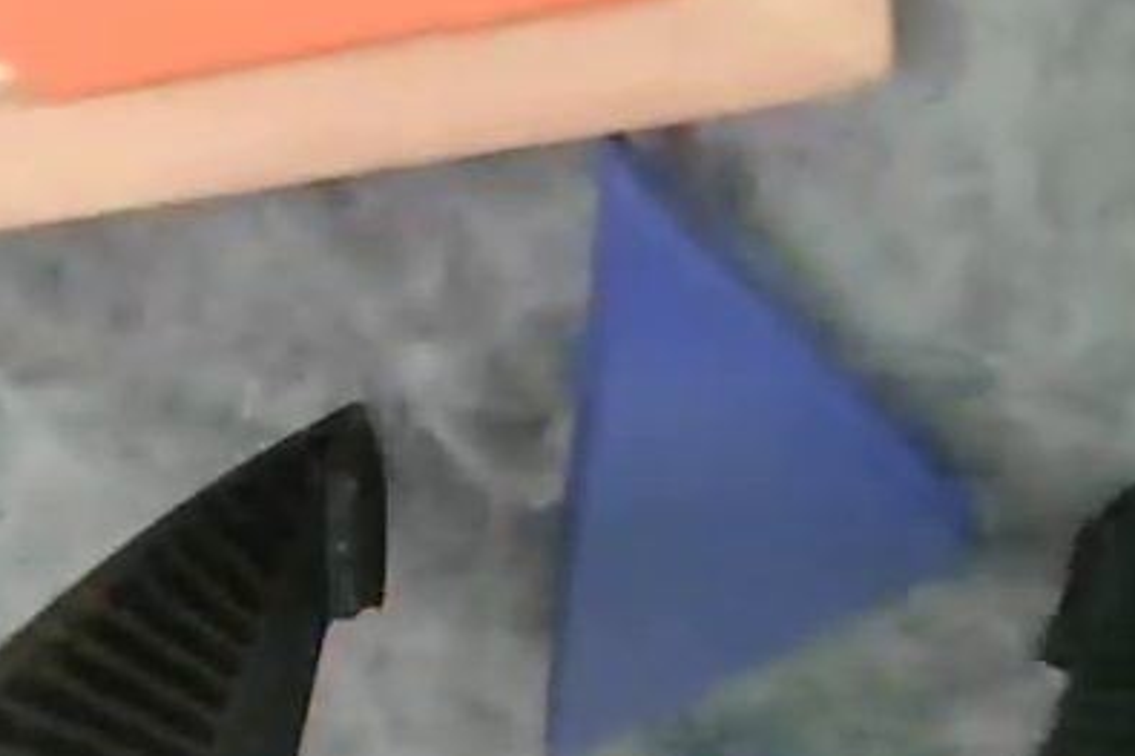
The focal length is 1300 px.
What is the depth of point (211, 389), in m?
0.124
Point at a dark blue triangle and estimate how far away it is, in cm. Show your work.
Pixel: (737, 478)
Opposite edges: (574, 449), (960, 487)
Span in the image = √((960 - 574)² + (487 - 449)²) = 388 px
Actual span ≈ 3.3 cm
Distance from the camera = focal length × actual span / span in the image = 1300 × 3.3 / 388 = 11.1 cm
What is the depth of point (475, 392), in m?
0.121
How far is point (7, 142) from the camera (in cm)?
10.5
